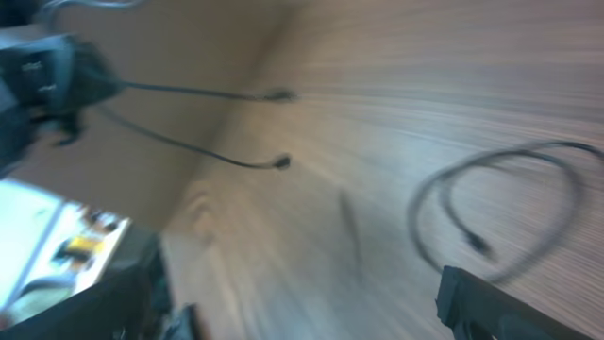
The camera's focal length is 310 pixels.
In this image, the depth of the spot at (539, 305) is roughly 22.1 cm.
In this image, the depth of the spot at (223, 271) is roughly 57.2 cm.
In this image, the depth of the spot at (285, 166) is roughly 55.3 cm.
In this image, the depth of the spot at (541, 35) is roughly 29.8 cm.
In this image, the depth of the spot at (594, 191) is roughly 22.4 cm.
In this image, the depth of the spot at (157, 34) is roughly 77.3 cm.
